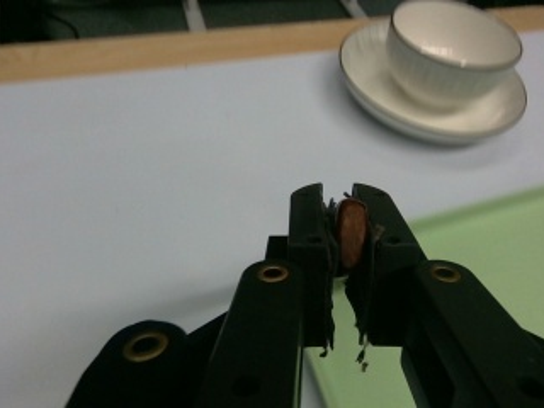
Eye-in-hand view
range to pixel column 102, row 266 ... 24.3cm.
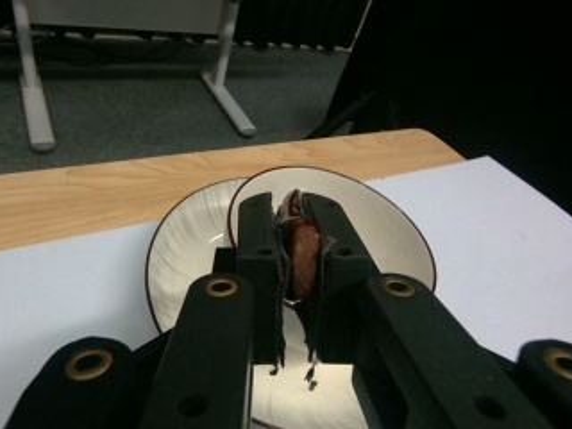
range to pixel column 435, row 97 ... 120.9cm.
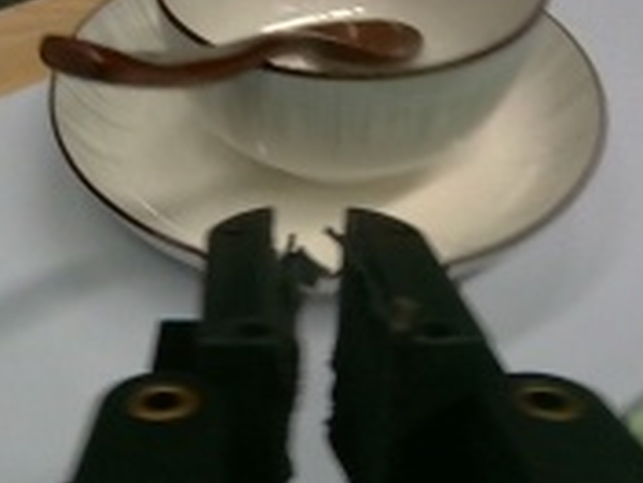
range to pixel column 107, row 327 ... 23.1cm.
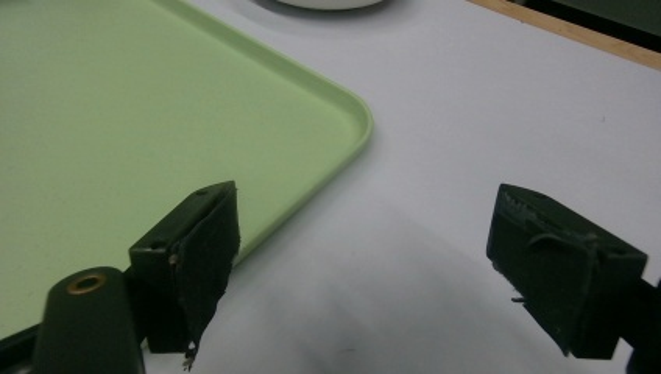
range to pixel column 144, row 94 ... 21.6cm.
